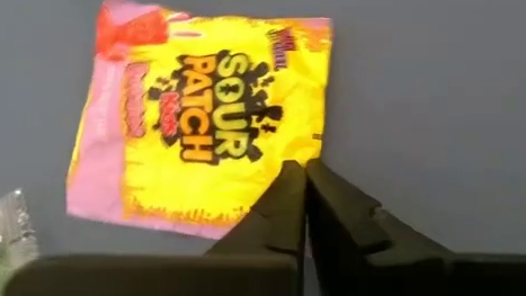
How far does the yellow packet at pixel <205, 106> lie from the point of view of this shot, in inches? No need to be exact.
4
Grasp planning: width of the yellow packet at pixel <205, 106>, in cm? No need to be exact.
8
